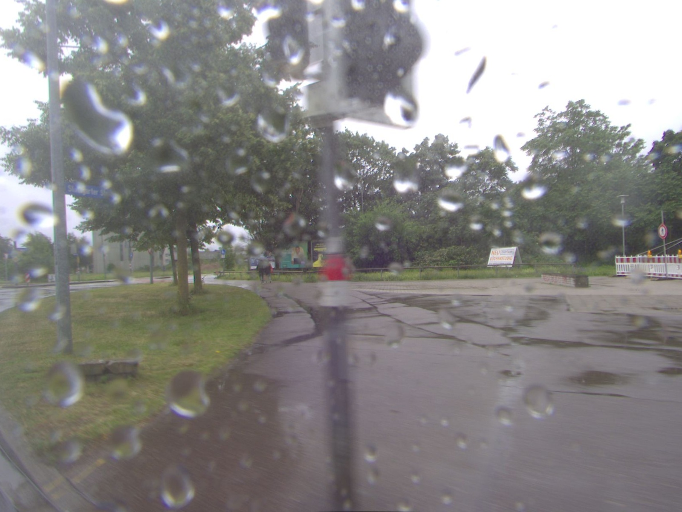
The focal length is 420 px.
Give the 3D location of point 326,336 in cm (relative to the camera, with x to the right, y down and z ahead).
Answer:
(-27, 147, 792)

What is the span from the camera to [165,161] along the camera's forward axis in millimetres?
9897

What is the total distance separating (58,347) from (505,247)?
115 ft

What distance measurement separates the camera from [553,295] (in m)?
13.1

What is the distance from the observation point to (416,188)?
50496 millimetres

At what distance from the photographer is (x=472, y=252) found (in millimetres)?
36300

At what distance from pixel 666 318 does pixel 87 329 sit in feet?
41.1

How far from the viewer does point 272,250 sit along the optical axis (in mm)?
45448

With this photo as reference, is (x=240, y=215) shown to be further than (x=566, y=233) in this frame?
No

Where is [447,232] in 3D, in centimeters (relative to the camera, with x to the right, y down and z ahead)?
(1052, -217, 4054)

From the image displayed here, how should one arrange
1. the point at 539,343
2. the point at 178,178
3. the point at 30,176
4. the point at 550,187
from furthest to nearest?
1. the point at 550,187
2. the point at 30,176
3. the point at 178,178
4. the point at 539,343

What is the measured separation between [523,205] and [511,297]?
97.6 ft

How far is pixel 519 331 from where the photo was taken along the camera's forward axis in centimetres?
754

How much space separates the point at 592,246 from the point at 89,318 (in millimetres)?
40634

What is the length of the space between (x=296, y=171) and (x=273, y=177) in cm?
73

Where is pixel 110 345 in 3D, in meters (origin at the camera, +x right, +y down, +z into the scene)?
(-4.21, 1.58, 7.91)

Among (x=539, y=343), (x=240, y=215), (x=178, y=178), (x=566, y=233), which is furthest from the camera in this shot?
(x=566, y=233)

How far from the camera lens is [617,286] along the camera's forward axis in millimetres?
16616

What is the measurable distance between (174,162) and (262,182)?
7.09ft

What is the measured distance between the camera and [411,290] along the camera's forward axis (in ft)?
60.3

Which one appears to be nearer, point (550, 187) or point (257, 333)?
point (257, 333)

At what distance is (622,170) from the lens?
1368 inches

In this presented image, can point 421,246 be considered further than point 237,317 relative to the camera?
Yes
